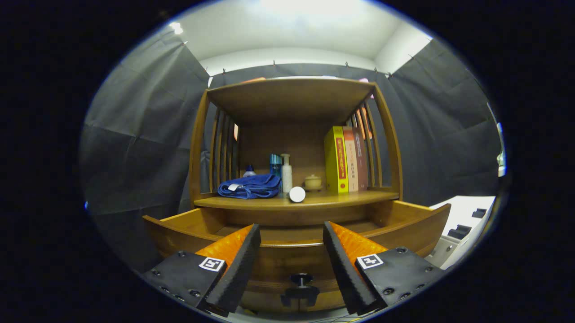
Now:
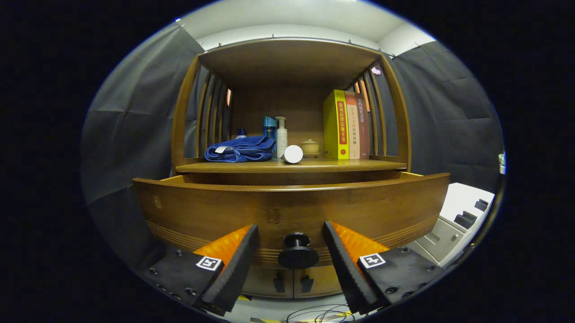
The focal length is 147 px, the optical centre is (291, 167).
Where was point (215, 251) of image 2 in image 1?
on the gripper
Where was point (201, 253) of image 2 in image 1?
on the gripper
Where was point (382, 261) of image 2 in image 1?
on the gripper
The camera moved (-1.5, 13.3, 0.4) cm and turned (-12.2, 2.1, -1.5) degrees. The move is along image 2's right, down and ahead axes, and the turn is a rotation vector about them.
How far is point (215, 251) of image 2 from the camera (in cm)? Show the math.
In image 1: it moves with the camera, so can't triangulate
Depth ≈ 8.3 cm
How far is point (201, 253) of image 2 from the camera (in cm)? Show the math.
In image 1: it moves with the camera, so can't triangulate
Depth ≈ 7.5 cm
